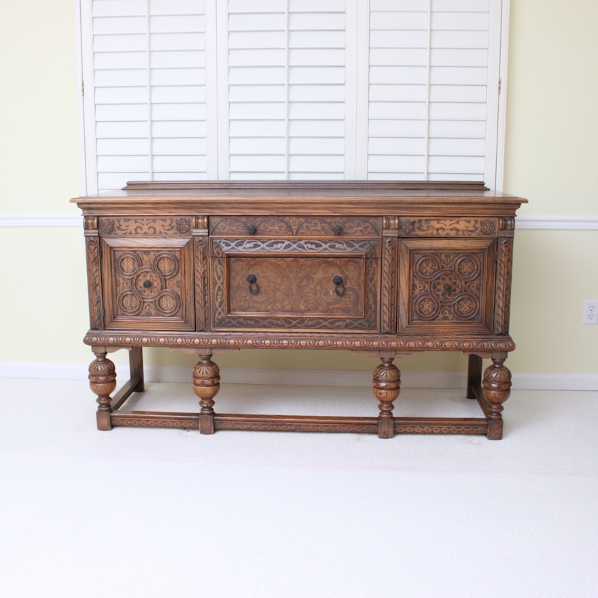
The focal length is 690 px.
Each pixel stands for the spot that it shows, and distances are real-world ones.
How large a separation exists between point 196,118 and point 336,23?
704mm

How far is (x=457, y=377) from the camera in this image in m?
3.09

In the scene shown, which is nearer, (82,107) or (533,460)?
(533,460)

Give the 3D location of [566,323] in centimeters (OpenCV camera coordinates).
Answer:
(119, 11, 305)

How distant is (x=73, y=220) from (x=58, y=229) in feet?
0.27

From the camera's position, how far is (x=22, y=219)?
3100 mm

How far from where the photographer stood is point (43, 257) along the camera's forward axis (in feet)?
10.3

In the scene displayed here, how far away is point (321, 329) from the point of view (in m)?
2.48

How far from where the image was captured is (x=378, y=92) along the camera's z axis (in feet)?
9.37

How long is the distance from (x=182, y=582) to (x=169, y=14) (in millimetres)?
2231

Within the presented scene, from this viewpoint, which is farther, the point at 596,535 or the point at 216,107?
the point at 216,107

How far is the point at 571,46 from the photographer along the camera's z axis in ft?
9.30

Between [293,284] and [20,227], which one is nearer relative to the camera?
[293,284]

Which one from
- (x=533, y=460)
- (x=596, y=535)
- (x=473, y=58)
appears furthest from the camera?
(x=473, y=58)

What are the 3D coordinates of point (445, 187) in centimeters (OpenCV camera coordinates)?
(60, -46, 282)

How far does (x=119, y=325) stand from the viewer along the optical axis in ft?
8.30

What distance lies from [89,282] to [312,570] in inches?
52.5

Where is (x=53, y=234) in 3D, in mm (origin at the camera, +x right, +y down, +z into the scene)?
(-1115, -292, 3113)

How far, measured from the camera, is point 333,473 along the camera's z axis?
7.41 ft

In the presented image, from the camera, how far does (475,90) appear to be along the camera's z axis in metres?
2.85

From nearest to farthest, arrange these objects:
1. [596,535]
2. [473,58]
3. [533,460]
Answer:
[596,535]
[533,460]
[473,58]

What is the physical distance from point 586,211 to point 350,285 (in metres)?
1.22

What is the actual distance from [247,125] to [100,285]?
0.95 m
